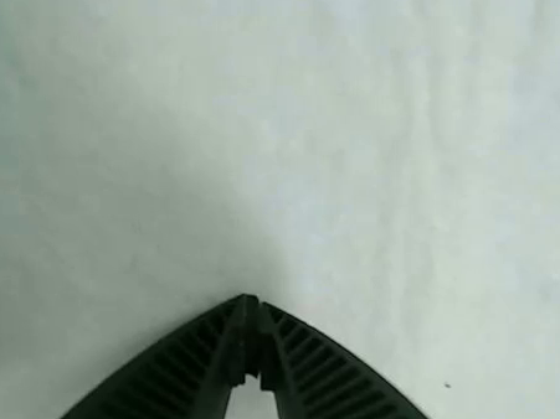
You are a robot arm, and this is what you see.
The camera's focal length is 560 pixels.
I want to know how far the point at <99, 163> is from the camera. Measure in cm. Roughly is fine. 11 centimetres.
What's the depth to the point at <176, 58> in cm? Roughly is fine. 11 centimetres.
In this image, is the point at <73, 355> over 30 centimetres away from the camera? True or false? False.
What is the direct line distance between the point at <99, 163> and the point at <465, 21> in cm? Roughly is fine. 7 centimetres.
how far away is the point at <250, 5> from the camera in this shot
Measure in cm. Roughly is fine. 11 centimetres.
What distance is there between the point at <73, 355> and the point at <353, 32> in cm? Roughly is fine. 9 centimetres.
